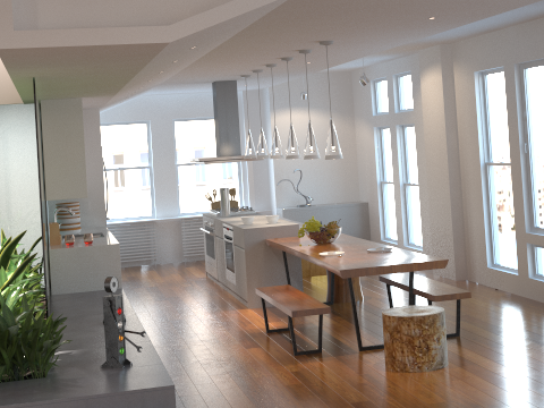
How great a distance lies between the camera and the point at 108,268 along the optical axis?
1003 cm

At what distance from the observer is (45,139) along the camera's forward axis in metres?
9.85

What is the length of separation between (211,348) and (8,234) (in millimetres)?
2961

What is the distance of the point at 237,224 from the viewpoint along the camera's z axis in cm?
1109

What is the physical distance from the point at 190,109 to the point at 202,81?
283cm

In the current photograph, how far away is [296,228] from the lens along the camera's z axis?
10.6 meters

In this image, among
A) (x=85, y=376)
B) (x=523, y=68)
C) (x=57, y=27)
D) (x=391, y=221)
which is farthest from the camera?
(x=391, y=221)

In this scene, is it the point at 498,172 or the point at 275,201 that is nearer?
the point at 498,172

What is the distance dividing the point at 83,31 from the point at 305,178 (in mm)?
10086

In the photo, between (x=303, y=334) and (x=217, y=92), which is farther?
(x=217, y=92)

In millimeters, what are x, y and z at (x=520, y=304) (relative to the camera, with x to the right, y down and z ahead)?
(2397, 962, 9725)

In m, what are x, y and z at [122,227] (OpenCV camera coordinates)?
(-2.21, 0.33, 15.11)

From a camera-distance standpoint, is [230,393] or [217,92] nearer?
[230,393]

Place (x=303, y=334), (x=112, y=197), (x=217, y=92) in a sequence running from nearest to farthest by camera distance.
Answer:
(x=303, y=334) → (x=217, y=92) → (x=112, y=197)

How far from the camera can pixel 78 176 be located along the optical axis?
32.6ft

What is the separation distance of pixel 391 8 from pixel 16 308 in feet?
10.5

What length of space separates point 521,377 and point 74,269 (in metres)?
4.77

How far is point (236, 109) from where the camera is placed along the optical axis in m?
12.7

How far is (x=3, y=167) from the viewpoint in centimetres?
1042

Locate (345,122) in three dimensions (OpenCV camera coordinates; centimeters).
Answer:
(111, -123, 1521)

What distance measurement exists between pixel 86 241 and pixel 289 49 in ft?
9.67

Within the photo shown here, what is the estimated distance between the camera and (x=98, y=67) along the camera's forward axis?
651cm

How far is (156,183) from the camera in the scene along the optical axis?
1519 cm
